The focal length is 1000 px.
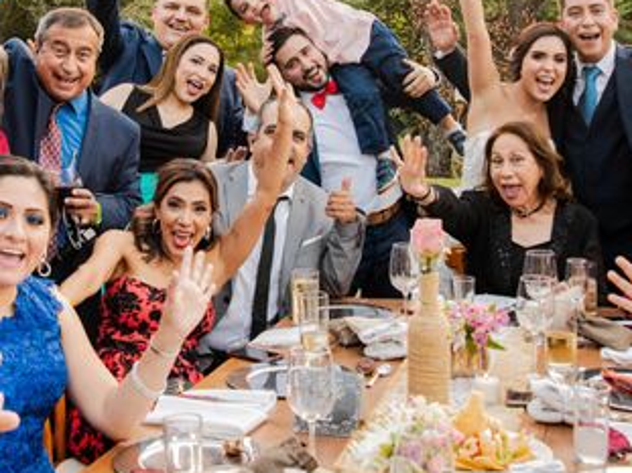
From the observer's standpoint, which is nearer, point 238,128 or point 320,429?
point 320,429

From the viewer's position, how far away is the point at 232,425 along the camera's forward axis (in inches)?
97.2

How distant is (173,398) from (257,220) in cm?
127

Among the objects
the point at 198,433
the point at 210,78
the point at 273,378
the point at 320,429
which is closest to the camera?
the point at 198,433

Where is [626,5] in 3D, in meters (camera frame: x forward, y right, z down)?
(22.99, 7.24, -5.40)

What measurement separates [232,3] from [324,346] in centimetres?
289

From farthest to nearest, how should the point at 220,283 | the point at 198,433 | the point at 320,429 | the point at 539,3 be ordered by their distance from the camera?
the point at 539,3 → the point at 220,283 → the point at 320,429 → the point at 198,433

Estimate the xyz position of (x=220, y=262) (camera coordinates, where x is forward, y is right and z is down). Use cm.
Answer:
(381, -36, 10)

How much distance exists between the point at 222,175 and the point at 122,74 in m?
1.26

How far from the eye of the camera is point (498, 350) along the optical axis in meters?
3.10

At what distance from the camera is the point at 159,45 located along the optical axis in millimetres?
5177

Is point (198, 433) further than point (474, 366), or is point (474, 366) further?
point (474, 366)

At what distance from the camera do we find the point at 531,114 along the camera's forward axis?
4.57m

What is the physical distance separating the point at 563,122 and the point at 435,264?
2.31m

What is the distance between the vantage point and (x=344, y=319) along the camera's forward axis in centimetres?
345

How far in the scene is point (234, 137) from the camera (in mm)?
5197

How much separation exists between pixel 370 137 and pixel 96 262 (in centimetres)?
177

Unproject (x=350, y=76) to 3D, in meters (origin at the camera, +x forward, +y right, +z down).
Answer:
(4.85, 0.17, -0.79)

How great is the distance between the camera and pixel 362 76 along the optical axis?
487cm

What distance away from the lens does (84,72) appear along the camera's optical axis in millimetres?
4186

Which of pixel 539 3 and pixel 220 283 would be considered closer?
pixel 220 283

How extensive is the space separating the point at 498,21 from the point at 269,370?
1508 cm

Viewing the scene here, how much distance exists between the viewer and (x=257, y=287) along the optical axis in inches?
158
